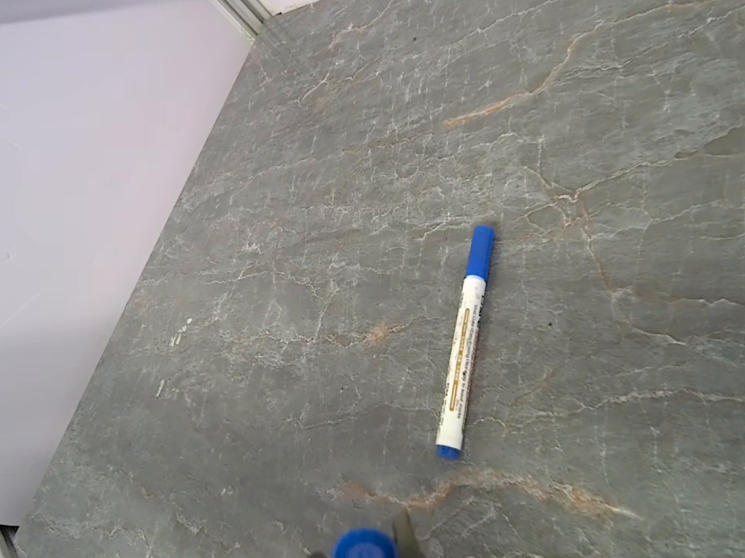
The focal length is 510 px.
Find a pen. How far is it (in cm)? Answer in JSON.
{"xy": [479, 265], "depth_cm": 31.4}
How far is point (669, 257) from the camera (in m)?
0.258
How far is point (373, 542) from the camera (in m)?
0.091
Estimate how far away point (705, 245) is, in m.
0.249
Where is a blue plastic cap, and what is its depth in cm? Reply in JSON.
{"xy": [364, 556], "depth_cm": 8.8}
